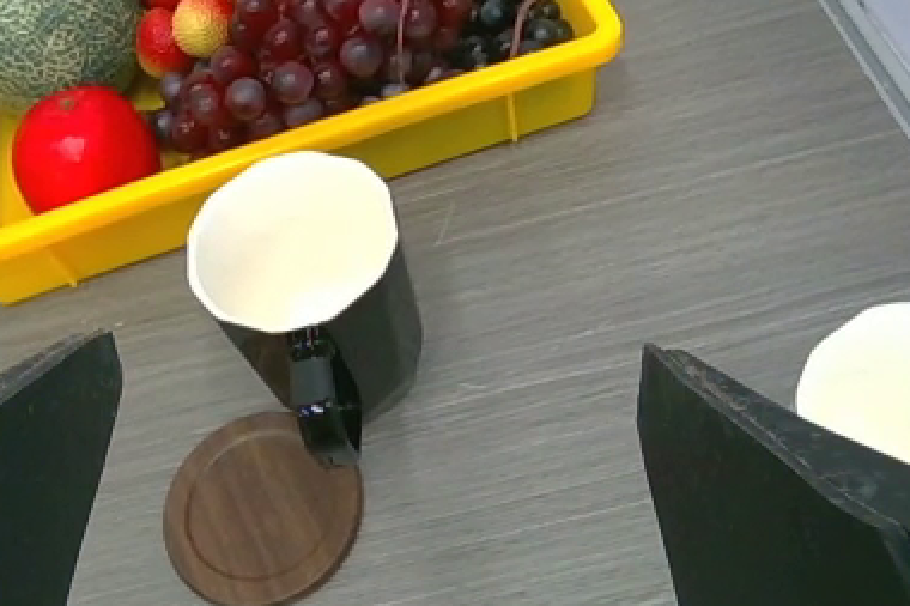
**Does the black mug appear somewhere other than left of the photo's centre?**
No

**If a hook dragged the black mug horizontally until it lined up with the picture's centre, would it move right or left?**
Right

**Would the wooden coaster seen at (259, 523) mostly fit inside a crop of the image's left half?**
Yes

